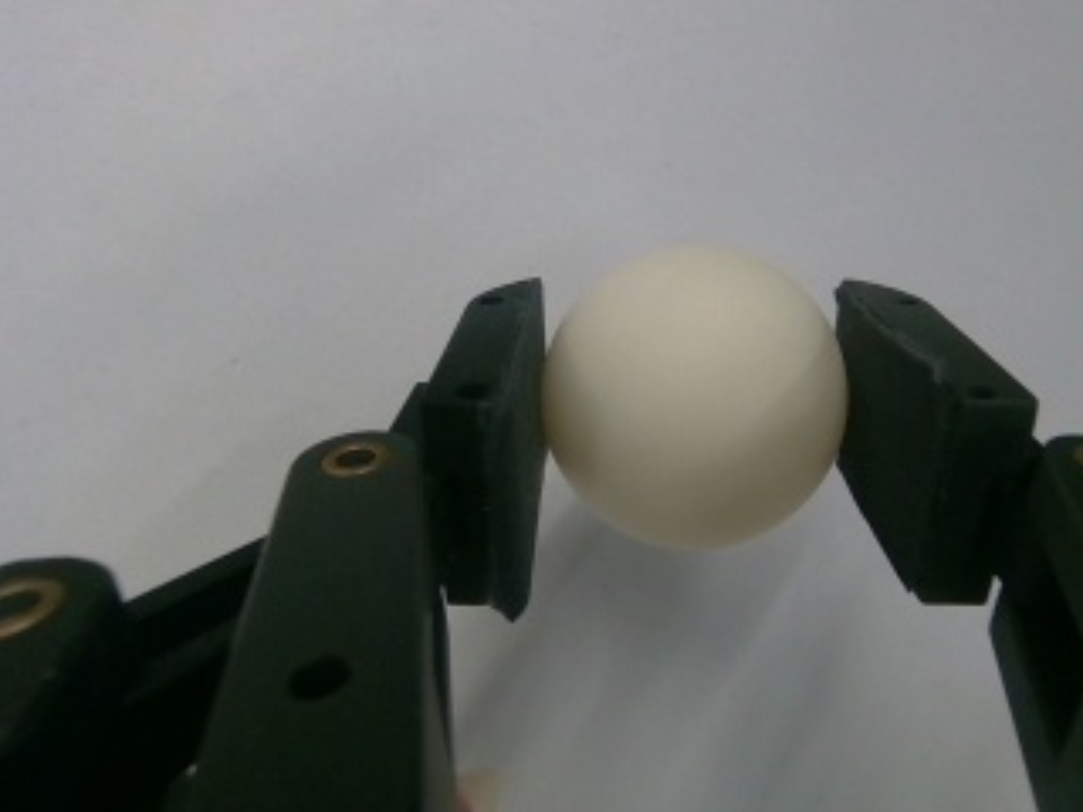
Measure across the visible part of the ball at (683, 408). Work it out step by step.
Actual size ≈ 3.9 cm
Opposite edges: (588, 504), (801, 291)
Size in the image = √((801 - 588)² + (504 - 291)²) = 301 px
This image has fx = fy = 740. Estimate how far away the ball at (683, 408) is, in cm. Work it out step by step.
Distance from the camera = focal length · actual size / size in the image = 740 · 3.9 / 301 = 9.6 cm
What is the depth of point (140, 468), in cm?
12.8
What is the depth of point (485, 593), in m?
0.087
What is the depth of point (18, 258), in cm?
14.2
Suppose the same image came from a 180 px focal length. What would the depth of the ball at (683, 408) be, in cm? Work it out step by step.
Distance from the camera = focal length · actual size / size in the image = 180 · 3.9 / 301 = 2.3 cm
